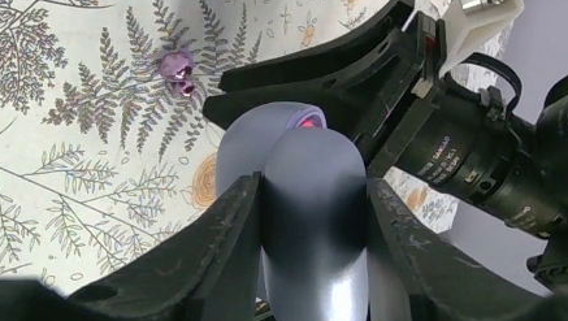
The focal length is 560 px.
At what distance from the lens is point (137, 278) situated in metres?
0.082

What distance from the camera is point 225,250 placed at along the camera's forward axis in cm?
9.4

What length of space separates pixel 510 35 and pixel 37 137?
814mm

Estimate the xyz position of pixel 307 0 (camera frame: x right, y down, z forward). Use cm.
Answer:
(1.8, -11.8, 40.4)

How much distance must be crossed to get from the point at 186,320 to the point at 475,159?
0.253 m

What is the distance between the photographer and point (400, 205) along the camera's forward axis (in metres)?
0.119

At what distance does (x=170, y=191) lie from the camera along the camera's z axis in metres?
0.357

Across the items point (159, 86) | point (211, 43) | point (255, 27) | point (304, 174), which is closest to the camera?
point (304, 174)

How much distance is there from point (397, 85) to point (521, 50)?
28.48 inches

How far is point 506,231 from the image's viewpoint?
91.6cm

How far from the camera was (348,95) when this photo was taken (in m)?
0.270

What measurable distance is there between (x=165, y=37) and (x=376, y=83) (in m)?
0.124

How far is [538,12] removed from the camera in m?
0.865

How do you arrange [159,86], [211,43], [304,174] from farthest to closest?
[211,43]
[159,86]
[304,174]

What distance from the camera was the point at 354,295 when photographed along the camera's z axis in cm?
14.4

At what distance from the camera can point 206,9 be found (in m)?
0.329

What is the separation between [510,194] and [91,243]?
22.9cm

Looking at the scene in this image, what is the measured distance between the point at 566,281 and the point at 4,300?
316 millimetres

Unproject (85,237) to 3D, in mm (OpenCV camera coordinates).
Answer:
(-107, 41, 314)

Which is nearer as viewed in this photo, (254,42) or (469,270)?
(469,270)

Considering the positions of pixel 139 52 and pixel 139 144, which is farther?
pixel 139 144

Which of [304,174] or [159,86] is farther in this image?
[159,86]

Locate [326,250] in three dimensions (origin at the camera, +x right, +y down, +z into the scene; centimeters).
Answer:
(1.0, 2.1, 13.5)
